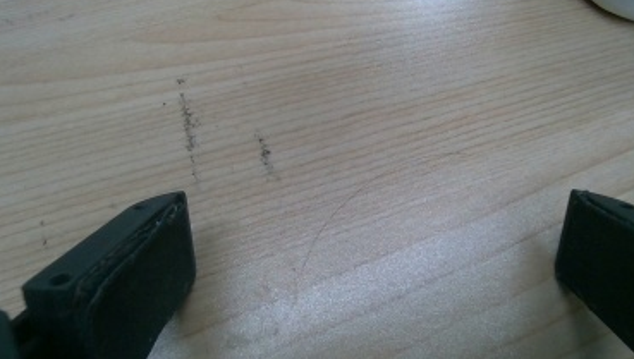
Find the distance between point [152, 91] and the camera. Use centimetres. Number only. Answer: 12.8
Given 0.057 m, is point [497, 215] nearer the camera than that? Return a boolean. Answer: false
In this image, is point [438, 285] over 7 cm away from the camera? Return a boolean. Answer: true
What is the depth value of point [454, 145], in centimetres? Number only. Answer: 11.6
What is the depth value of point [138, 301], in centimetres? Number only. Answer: 6.8
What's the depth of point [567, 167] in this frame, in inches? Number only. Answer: 4.4
